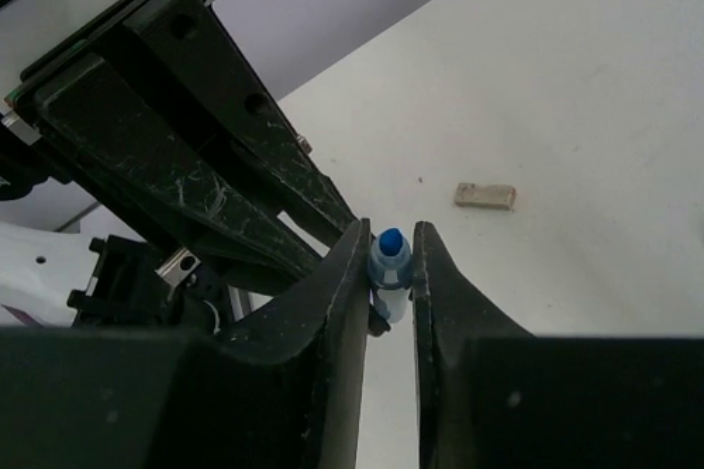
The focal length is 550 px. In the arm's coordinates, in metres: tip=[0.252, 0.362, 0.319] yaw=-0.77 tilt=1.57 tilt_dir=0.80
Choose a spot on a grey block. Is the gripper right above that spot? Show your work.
Grey block: at (485, 196)
Going straight down, the gripper lands at: (581, 463)
Offset right in the image: about -0.045 m
Offset up in the image: about 0.219 m
Image right, in the arm's axes = (cos(yaw), sin(yaw)) = (cos(-0.77), sin(-0.77)) = (0.718, -0.696)
Image up, in the arm's axes = (-sin(yaw), cos(yaw)) = (0.696, 0.718)
Move = offset right * image right + offset up * image up = -0.045 * (0.718, -0.696) + 0.219 * (0.696, 0.718) = (0.120, 0.189) m
Target = tip + move = (0.252, 0.362) + (0.120, 0.189) = (0.372, 0.551) m
Length of the move = sqrt(0.120^2 + 0.189^2) = 0.224 m
Lined up (within 0.02 m)? 0.224 >= 0.02, so no
